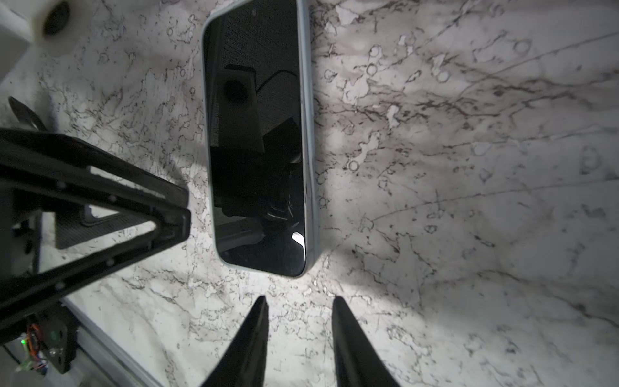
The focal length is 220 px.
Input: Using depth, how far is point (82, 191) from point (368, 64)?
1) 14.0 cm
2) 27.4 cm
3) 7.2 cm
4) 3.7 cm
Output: 1) 14.0 cm
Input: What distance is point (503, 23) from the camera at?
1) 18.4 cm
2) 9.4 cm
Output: 2) 9.4 cm
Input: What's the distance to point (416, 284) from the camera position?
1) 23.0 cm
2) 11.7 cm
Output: 2) 11.7 cm
